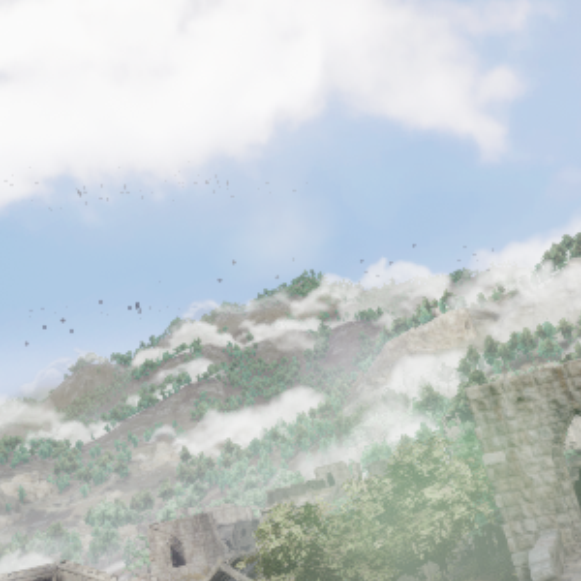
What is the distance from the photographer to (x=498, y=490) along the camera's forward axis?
1880 centimetres

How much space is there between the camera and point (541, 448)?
18566 millimetres

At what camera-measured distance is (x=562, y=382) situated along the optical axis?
18.7 m

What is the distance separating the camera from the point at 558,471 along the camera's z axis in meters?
18.2

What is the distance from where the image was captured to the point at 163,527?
6037 centimetres

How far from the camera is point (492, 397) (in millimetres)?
19507

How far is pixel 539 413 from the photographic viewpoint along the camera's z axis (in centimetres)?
1881

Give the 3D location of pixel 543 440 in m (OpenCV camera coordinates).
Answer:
(7.77, 4.71, 18.60)

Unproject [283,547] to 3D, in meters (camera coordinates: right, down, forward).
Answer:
(-0.16, 8.27, 19.59)

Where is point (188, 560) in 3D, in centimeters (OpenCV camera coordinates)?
(-942, 2585, 5854)

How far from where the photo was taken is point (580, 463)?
137ft

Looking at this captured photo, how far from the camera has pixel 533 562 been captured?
13084 mm
